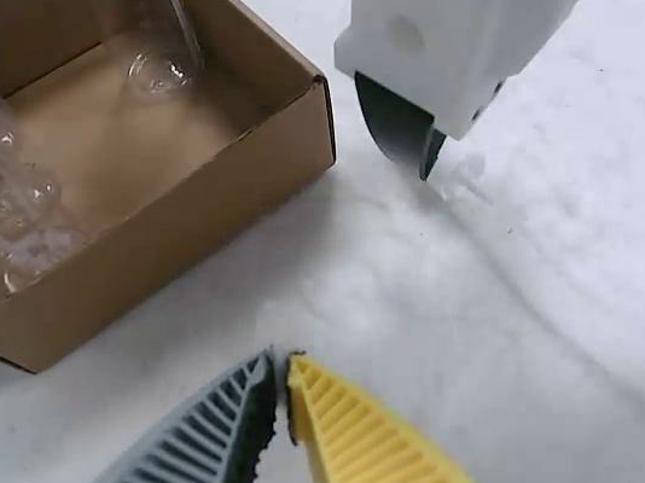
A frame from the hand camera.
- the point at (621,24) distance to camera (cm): 26.7
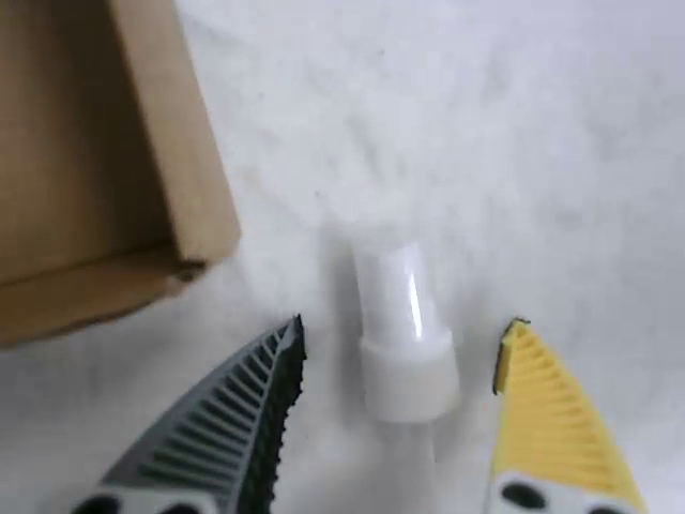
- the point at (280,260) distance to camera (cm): 14.0
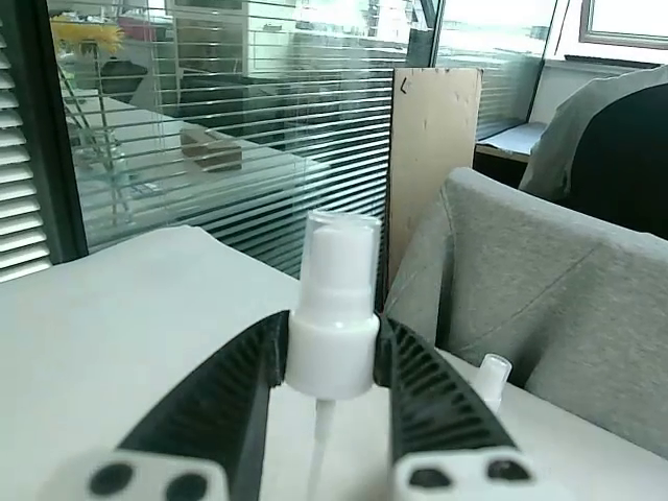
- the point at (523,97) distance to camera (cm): 193.3
